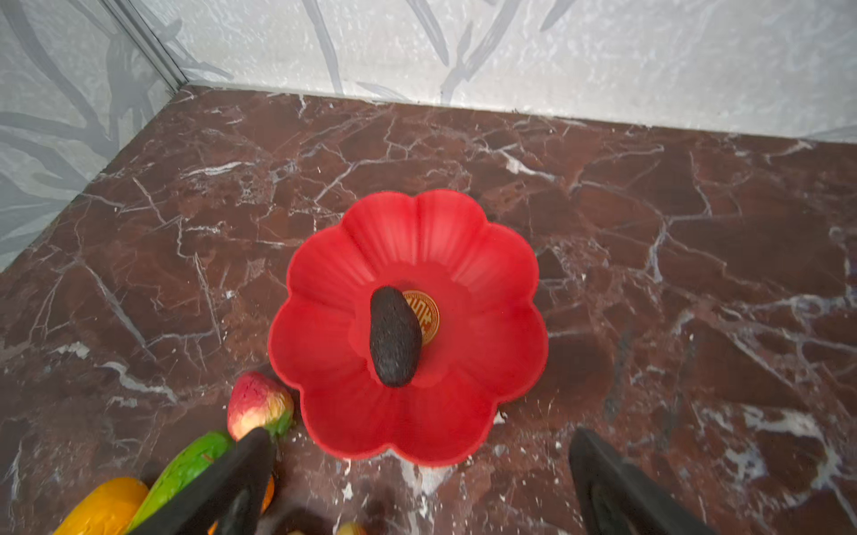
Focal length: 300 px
Which of these two is farther away from the gripper's fingertips: the yellow-orange curved fruit at x=102, y=515 or the red scalloped fruit bowl at x=424, y=242?
The yellow-orange curved fruit.
In this view, is the gold emblem located to the right of the fingertips? True or false?
True.
Which way in the image, up or down, should the robot move the yellow-orange curved fruit at x=102, y=515 to put it at the gold emblem?
Up.
